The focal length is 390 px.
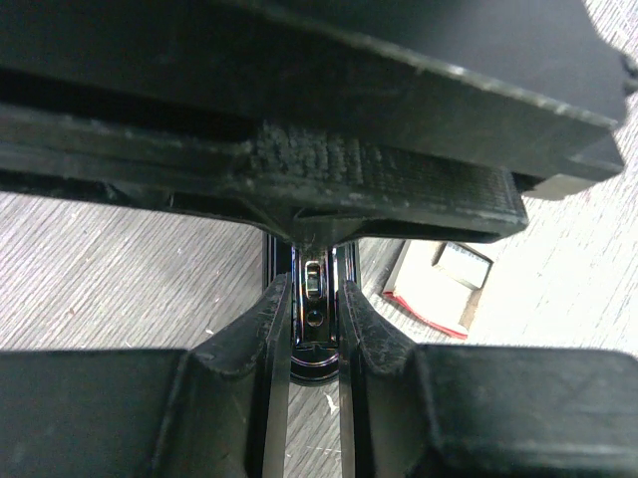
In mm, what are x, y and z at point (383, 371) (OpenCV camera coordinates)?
(7, 14, 41)

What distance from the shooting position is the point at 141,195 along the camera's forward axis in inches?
2.39

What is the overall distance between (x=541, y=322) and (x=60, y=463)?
18.3 centimetres

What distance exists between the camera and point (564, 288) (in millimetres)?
172

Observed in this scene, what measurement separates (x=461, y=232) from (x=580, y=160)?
36 millimetres

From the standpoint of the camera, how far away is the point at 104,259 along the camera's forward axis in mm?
165

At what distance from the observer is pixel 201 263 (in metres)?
0.166

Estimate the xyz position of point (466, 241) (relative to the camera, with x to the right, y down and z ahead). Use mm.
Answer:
(31, 0, 82)

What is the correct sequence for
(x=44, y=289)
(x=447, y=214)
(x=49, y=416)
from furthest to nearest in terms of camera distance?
(x=44, y=289) → (x=447, y=214) → (x=49, y=416)

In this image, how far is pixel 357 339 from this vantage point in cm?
8.6

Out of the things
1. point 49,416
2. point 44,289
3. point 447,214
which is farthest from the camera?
point 44,289

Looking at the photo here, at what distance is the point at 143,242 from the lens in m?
0.167

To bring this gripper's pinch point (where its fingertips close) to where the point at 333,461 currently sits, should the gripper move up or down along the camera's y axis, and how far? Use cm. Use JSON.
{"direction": "down", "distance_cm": 7.0}

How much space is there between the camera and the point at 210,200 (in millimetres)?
77

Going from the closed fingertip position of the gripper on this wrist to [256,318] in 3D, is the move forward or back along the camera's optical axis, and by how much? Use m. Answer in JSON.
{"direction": "back", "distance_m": 0.050}

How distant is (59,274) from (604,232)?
0.794 feet

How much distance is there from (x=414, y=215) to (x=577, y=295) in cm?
15.3

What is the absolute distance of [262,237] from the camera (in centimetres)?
16.8

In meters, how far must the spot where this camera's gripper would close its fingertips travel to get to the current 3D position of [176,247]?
0.063

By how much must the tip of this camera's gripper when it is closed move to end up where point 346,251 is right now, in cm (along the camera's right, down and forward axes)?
(1.3, -1.3, 0.4)

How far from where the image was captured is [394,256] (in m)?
0.171

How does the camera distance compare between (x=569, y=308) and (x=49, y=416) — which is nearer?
(x=49, y=416)

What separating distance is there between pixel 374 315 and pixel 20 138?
0.277ft

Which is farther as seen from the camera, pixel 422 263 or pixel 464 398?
pixel 422 263

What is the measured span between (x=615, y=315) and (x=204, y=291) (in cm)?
17.9

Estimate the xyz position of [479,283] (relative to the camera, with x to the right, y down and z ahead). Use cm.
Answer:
(6.7, 1.8, 16.2)

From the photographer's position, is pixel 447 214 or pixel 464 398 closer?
pixel 464 398
